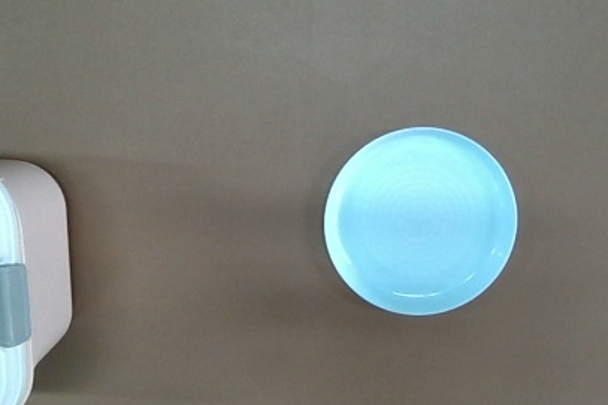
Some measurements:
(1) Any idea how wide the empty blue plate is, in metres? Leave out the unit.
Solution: 0.186
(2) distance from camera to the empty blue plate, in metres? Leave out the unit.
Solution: 0.568
